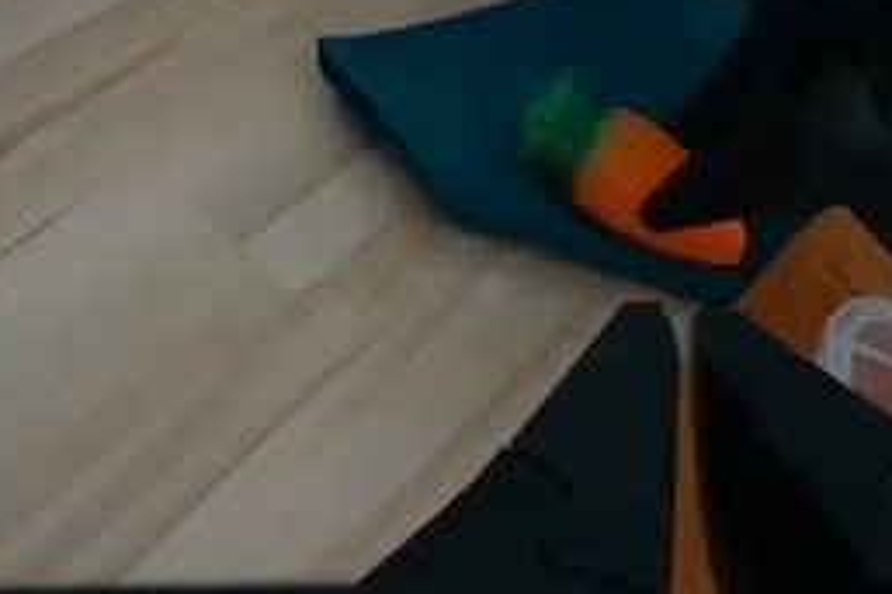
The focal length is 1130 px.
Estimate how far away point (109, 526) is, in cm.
27.7
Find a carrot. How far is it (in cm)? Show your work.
Pixel: (609, 151)
Opposite edges: (608, 224), (668, 134)
Size in the image = √((668 - 608)² + (224 - 134)²) = 108 px
Actual size ≈ 3.7 cm
Distance = focal length × actual size / size in the image = 1130 × 3.7 / 108 = 38.7 cm
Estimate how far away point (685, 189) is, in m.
0.374
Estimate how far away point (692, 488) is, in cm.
35.6
